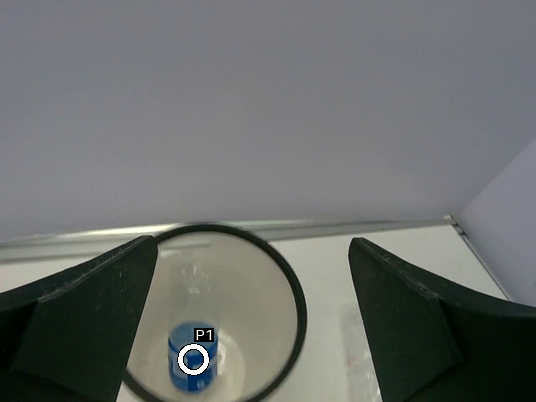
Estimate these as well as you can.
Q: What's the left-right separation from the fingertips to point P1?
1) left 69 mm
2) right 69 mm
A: 1)
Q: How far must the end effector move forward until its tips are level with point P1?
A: 10 mm
